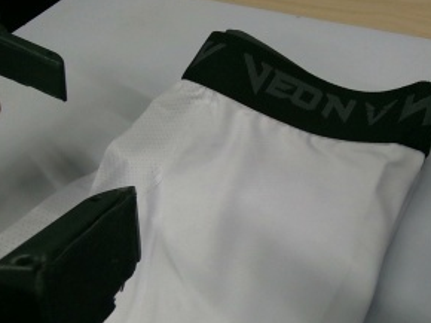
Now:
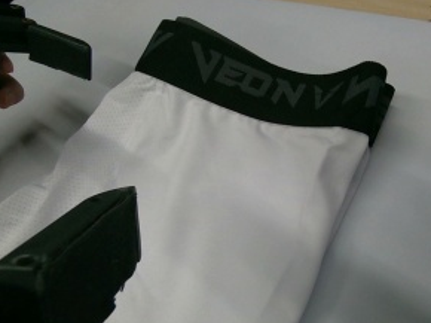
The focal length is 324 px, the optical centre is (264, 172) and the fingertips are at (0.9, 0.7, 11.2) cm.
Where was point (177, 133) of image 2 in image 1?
[225, 141]
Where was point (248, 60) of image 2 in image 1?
[299, 74]
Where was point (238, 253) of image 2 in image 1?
[290, 265]
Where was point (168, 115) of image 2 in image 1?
[217, 123]
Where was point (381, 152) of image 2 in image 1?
out of view
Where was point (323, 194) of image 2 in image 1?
[380, 208]
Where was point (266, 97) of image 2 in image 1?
[317, 111]
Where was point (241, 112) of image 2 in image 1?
[292, 124]
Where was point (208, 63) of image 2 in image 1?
[259, 75]
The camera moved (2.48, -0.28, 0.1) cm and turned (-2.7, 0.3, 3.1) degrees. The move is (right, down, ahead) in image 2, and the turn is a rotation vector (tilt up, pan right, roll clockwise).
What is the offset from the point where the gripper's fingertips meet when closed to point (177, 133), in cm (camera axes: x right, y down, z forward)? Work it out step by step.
Same point in image 1: (225, 141)
Lens distortion: small
Without the rotation = (225, 141) rotated by (2.7, -0.3, -3.1) degrees = (221, 128)
Disparity in x = 221 − 177 = 44 px
Pixels from centre = 221 − 264 = -43 px
Depth = (focal length × move right − pixels from centre × move ahead) ÷ disparity = (324 × 2.48 − (-43) × 0.1) ÷ 44 = (803.52 − (-4.3)) ÷ 44 = 807.82 ÷ 44 = 18.4 cm
Right of the camera = (x − centre x) × depth ÷ focal length = (177 − 264) × 18.4 ÷ 324 = -4.9 cm
Down from the camera = (y − centre y) × depth ÷ focal length = (133 − 172) × 18.4 ÷ 324 = -2.2 cm
Offset = (right, down, depth) − fingertips = (-4.9, -2.2, 18.4) − (0.9, 0.7, 11.2) = (-5.8, -2.9, 7.2) cm
Would the fingertips close on that exact spot? no
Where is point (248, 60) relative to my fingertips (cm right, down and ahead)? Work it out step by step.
Same point in image 1: (299, 74)
Lens distortion: small
Without the rotation = (299, 74) rotated by (2.7, -0.3, -3.1) degrees = (292, 55)
Disparity in x = 292 − 248 = 44 px
Pixels from centre = 292 − 264 = 28 px
Depth = (focal length × move right − pixels from centre × move ahead) ÷ disparity = (324 × 2.48 − 28 × 0.1) ÷ 44 = (803.52 − 2.8) ÷ 44 = 800.72 ÷ 44 = 18.2 cm
Right of the camera = (x − centre x) × depth ÷ focal length = (248 − 264) × 18.2 ÷ 324 = -0.9 cm
Down from the camera = (y − centre y) × depth ÷ focal length = (60 − 172) × 18.2 ÷ 324 = -6.3 cm
Offset = (right, down, depth) − fingertips = (-0.9, -6.3, 18.2) − (0.9, 0.7, 11.2) = (-1.8, -7.0, 7.0) cm
Would the fingertips close on that exact spot? no
